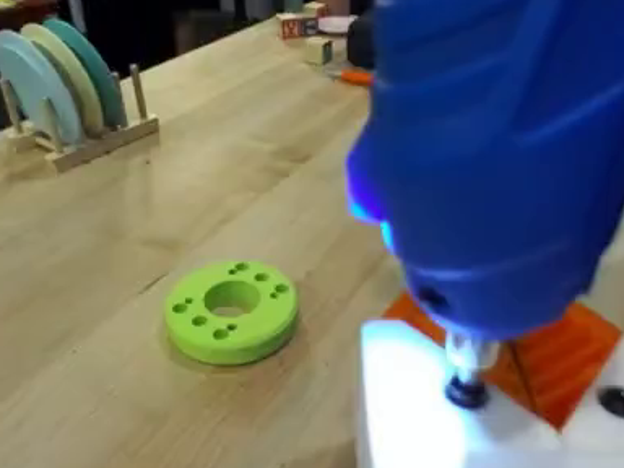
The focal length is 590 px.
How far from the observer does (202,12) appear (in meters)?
2.685

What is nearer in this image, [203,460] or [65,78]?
[203,460]

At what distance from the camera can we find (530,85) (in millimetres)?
98

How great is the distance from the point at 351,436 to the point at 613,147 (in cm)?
26.7

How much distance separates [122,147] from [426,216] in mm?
562

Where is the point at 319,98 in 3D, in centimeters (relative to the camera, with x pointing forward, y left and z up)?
(74.3, -1.0, 17.0)

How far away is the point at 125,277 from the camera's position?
1.483 ft

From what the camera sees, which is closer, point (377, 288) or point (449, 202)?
point (449, 202)

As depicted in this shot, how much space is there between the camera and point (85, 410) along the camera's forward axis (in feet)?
1.150

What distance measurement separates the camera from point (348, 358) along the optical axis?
1.252 ft

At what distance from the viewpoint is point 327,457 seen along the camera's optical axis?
323 mm

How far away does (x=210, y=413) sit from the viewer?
0.348 meters

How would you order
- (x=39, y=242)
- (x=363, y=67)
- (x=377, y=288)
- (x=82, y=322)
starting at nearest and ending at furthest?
(x=82, y=322) < (x=377, y=288) < (x=39, y=242) < (x=363, y=67)

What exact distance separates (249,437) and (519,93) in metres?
0.282

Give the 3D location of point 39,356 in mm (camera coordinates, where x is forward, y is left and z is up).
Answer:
(385, 173, -78)

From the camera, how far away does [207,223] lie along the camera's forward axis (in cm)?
51.0

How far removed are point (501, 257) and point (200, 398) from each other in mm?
279
